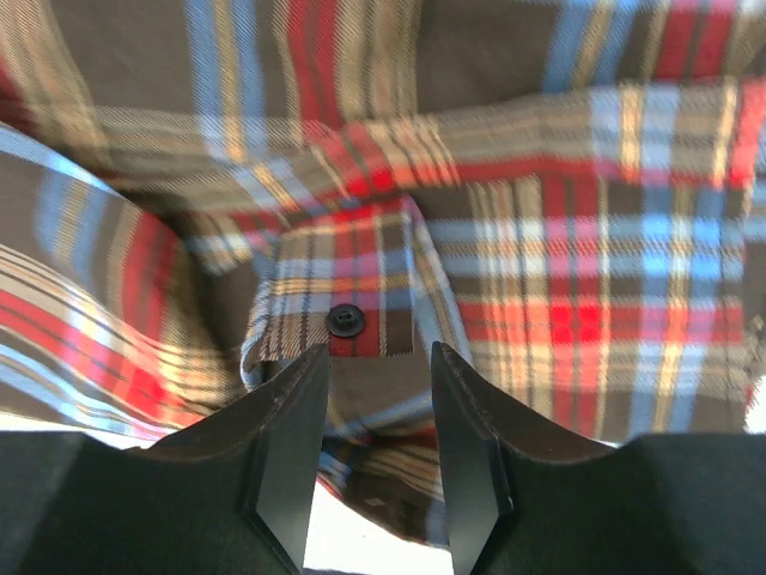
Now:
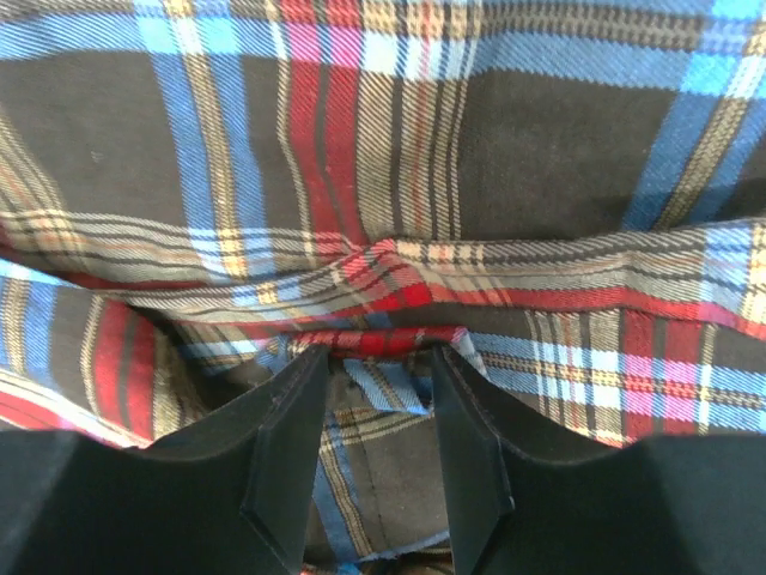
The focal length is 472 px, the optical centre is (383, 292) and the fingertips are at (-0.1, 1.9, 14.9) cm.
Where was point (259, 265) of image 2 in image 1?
[256, 152]
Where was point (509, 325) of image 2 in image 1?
[455, 195]
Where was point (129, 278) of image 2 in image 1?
[144, 171]
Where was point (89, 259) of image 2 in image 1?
[112, 154]
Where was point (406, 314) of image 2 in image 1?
[374, 192]
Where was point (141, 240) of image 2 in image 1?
[157, 134]
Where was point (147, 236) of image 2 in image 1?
[163, 130]
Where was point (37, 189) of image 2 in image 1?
[70, 86]
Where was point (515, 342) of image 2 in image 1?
[460, 218]
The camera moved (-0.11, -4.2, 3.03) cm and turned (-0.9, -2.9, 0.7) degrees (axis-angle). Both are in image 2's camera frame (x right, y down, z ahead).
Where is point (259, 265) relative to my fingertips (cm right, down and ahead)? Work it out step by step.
Match in image 1: (256, 152)
Lens distortion: small
Without the rotation = (256, 152) rotated by (0.9, 2.9, -0.7) degrees = (279, 147)
Shift in y = 147 - 265 = -118 px
Pixels from centre = 147 - 292 = -145 px
Depth = (focal length * move down - pixels from centre * move ahead) / shift = (472 * (-4.2) - (-145) * 3.03) / (-118) = (-1982.4 - (-439.35)) / (-118) = -1543.05 / (-118) = 13.1 cm
Right of the camera = (x - centre x) * depth / focal length = (259 - 383) * 13.1 / 472 = -3.4 cm
Down from the camera = (y - centre y) * depth / focal length = (265 - 292) * 13.1 / 472 = -0.7 cm
From the fingertips = (right, down, depth) - fingertips = (-3.4, -0.7, 13.1) - (-0.1, 1.9, 14.9) = (-3.3, -2.6, -1.8) cm
Between the fingers? no
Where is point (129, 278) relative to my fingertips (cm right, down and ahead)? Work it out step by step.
Match in image 1: (144, 171)
Lens distortion: small
Without the rotation = (144, 171) rotated by (0.9, 2.9, -0.7) degrees = (171, 169)
Shift in y = 169 - 278 = -109 px
Pixels from centre = 169 - 292 = -123 px
Depth = (focal length * move down - pixels from centre * move ahead) / shift = (472 * (-4.2) - (-123) * 3.03) / (-109) = (-1982.4 - (-372.69)) / (-109) = -1609.71 / (-109) = 14.8 cm
Right of the camera = (x - centre x) * depth / focal length = (129 - 383) * 14.8 / 472 = -8.0 cm
Down from the camera = (y - centre y) * depth / focal length = (278 - 292) * 14.8 / 472 = -0.4 cm
From the fingertips = (right, down, depth) - fingertips = (-8.0, -0.4, 14.8) - (-0.1, 1.9, 14.9) = (-7.9, -2.3, -0.1) cm
Between the fingers? no
